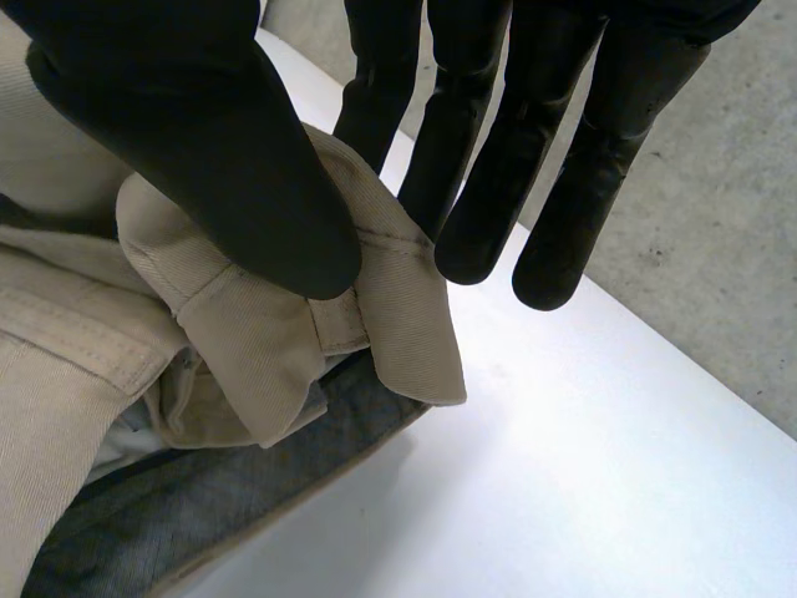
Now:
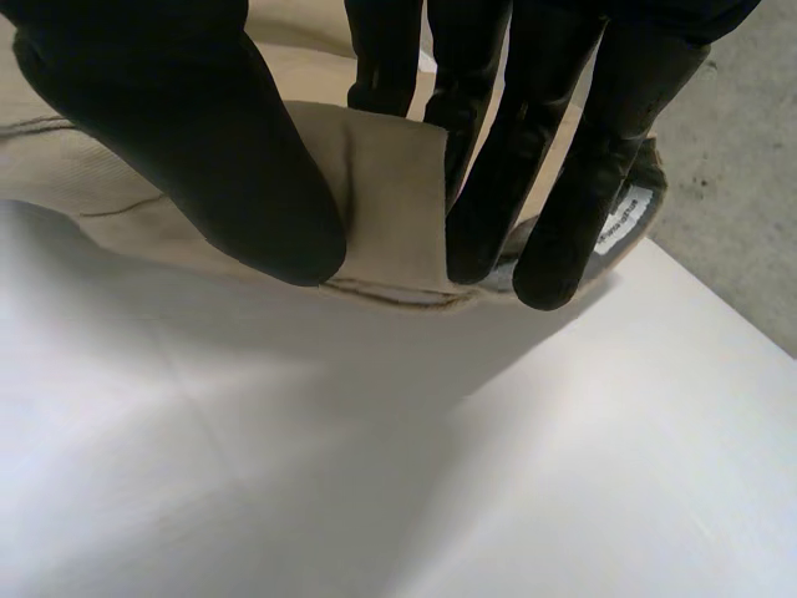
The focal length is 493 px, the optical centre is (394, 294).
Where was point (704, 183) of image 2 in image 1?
[659, 253]
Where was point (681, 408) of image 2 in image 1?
[670, 468]
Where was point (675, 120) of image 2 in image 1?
[631, 199]
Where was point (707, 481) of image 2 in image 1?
[700, 535]
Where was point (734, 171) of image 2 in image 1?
[683, 243]
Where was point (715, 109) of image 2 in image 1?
[663, 191]
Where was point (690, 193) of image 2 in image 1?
[648, 261]
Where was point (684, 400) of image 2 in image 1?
[670, 461]
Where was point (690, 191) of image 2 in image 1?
[648, 259]
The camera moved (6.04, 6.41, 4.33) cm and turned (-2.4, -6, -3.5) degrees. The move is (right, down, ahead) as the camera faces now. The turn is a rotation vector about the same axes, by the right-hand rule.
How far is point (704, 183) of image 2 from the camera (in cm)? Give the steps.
Match in image 1: (659, 253)
Lens distortion: small
With the camera's turn undone = (659, 253) rotated by (2.4, 6, 3.5) degrees = (734, 248)
Shift in y = 248 - 183 = 65 px
Pixels from centre = 248 - 294 = -46 px
Depth = (focal length · move down - pixels from centre · move ahead) / shift = (493 · 6.41 - (-46) · 4.33) / 65 = (3160.13 - (-199.18)) / 65 = 3359.31 / 65 = 51.7 cm
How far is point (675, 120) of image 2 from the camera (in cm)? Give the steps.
Match in image 1: (631, 199)
Lens distortion: small
With the camera's turn undone = (631, 199) rotated by (2.4, 6, 3.5) degrees = (707, 188)
Shift in y = 188 - 120 = 68 px
Pixels from centre = 188 - 294 = -106 px
Depth = (focal length · move down - pixels from centre · move ahead) / shift = (493 · 6.41 - (-106) · 4.33) / 68 = (3160.13 - (-458.98)) / 68 = 3619.11 / 68 = 53.2 cm
